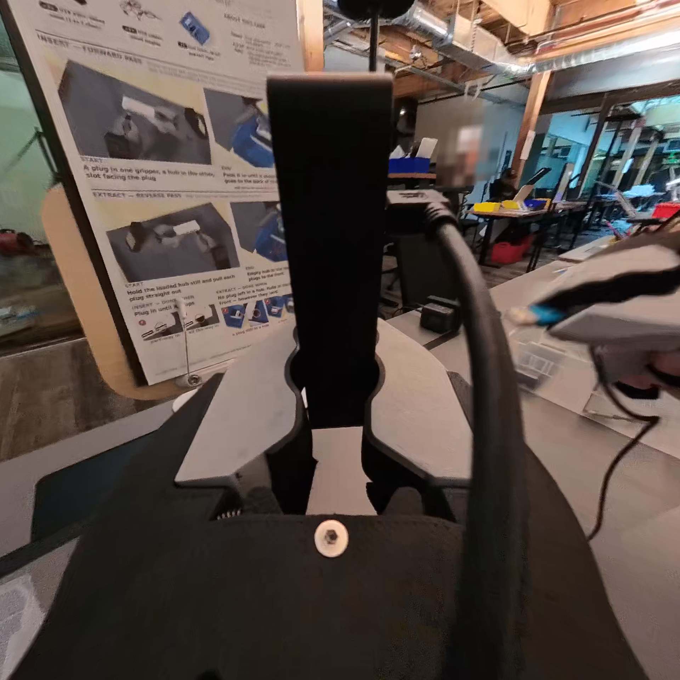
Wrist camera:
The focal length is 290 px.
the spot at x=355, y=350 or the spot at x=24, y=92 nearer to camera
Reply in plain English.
the spot at x=355, y=350
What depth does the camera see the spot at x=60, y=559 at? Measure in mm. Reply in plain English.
289 mm, roughly.
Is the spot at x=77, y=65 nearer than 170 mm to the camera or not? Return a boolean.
False
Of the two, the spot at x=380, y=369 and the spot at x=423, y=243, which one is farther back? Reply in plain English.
The spot at x=423, y=243 is the more distant one.
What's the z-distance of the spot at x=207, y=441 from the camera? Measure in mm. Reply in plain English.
71 mm or so.
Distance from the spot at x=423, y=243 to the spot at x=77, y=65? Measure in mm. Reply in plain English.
It's about 1018 mm.
